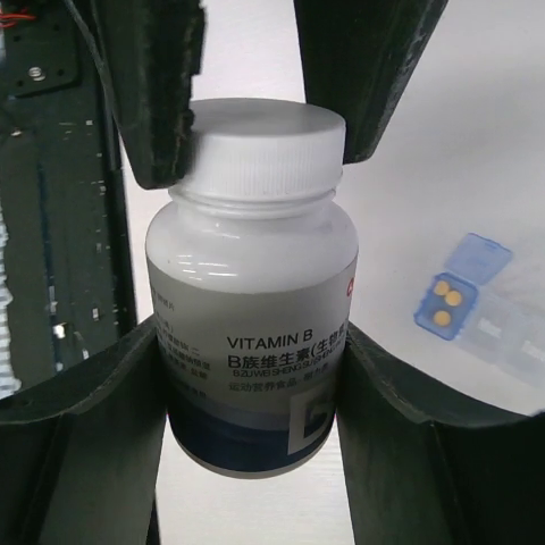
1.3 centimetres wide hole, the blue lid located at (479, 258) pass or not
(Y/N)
N
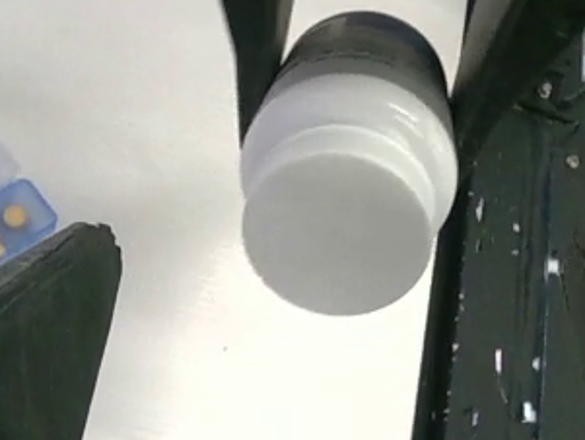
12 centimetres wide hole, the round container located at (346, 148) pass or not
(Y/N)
Y
